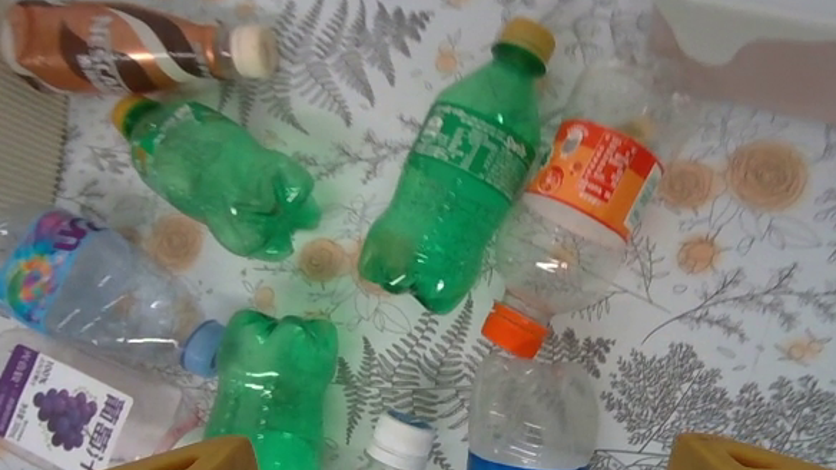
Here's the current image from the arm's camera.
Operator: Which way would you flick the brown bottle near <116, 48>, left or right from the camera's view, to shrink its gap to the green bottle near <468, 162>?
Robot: Right
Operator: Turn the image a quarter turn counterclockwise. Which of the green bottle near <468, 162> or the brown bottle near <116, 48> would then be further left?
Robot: The brown bottle
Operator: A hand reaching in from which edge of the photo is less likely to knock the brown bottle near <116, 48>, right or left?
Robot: Right
